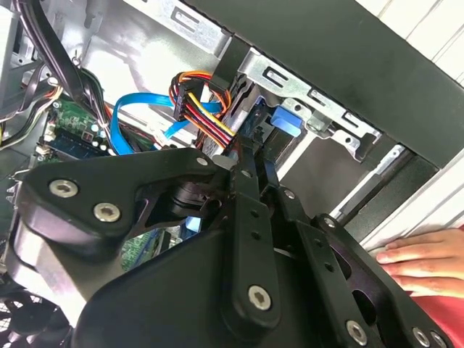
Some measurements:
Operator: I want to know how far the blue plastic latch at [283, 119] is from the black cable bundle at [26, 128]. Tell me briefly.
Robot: Somewhere around 28.9 cm.
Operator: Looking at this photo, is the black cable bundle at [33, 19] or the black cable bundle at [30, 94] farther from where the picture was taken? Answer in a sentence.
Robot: It would be the black cable bundle at [30, 94].
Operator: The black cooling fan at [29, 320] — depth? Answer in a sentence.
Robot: It's roughly 31.9 cm from the lens.
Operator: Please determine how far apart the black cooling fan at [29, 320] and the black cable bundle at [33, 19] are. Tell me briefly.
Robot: 32.3 cm or so.
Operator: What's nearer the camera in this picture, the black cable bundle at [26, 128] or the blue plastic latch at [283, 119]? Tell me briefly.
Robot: The blue plastic latch.
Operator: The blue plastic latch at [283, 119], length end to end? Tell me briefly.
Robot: 1.6 cm or so.
